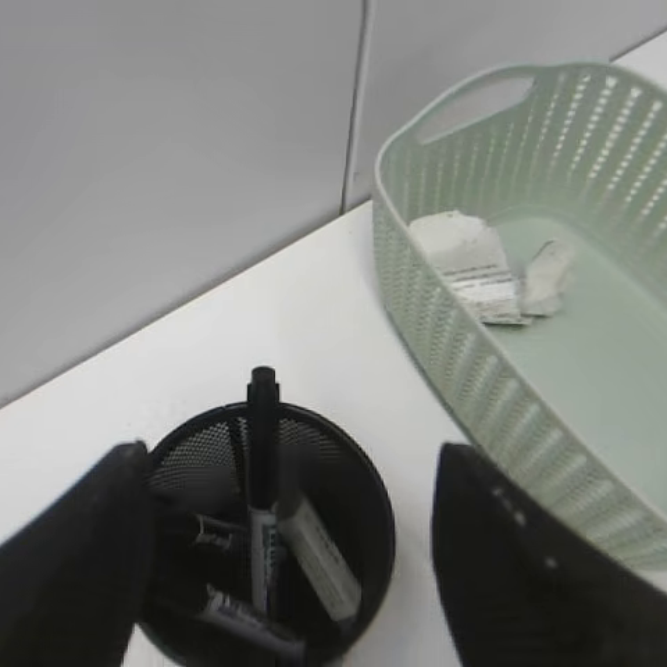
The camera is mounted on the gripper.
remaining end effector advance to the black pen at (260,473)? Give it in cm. 8.3
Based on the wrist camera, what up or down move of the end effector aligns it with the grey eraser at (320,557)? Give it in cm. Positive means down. 6.5
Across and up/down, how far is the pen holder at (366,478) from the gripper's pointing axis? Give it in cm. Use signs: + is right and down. 2.5, 4.8
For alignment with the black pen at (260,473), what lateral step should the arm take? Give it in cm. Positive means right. -0.8
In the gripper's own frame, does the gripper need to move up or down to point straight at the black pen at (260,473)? down
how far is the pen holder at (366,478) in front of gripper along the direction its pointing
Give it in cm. 7.8
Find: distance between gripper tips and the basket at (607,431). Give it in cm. 25.2
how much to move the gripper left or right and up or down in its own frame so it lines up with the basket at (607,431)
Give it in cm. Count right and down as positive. 15.0, 9.2
